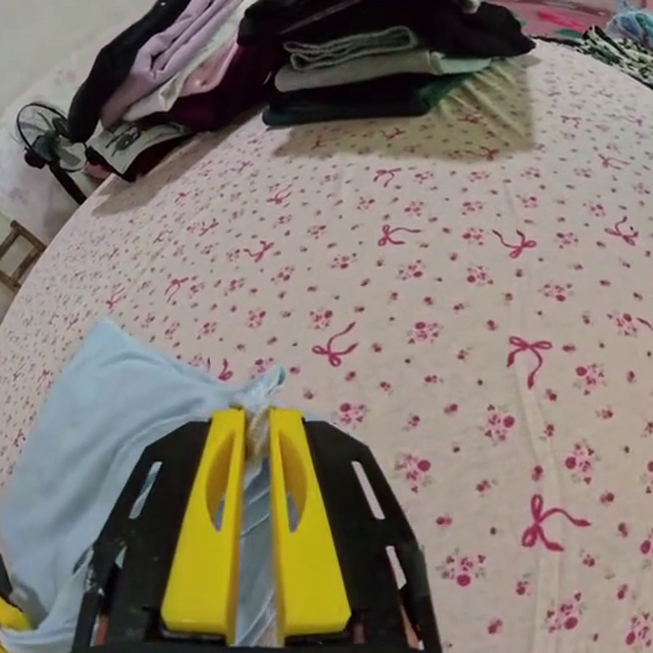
Let me know the depth of the surface at (11, 360). Answer: About 40.7 cm.
Compute the norm of the vector from the surface at (145, 165) to the surface at (31, 472). Answer: About 57.9 cm.
Compute the depth of the surface at (236, 109) in camera coordinates. Answer: About 55.9 cm.
How far off is the surface at (367, 380) from whoever took this picture? Answer: About 18.9 cm.
the depth at the surface at (341, 297)? Answer: About 23.2 cm.
I want to know how far the surface at (145, 165) is from the camera. Answer: About 58.9 cm.
Let me know the depth of the surface at (31, 472). Answer: About 22.7 cm.
Looking at this photo, what's the depth of the surface at (79, 526)? Answer: About 18.5 cm.
